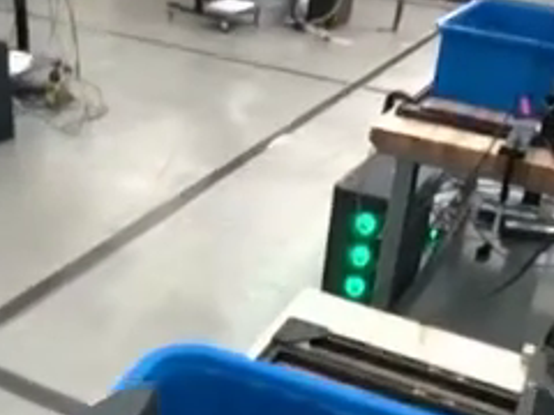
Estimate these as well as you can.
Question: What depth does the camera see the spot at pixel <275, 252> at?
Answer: It's roughly 3062 millimeters from the lens.

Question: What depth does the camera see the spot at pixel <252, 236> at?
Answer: It's roughly 3178 millimeters from the lens.

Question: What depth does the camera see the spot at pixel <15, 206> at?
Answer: It's roughly 3268 millimeters from the lens.

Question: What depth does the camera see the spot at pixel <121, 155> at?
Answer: It's roughly 3867 millimeters from the lens.

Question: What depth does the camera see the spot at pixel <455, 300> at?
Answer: It's roughly 2458 millimeters from the lens.

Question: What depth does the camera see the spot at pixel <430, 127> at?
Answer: It's roughly 1948 millimeters from the lens.

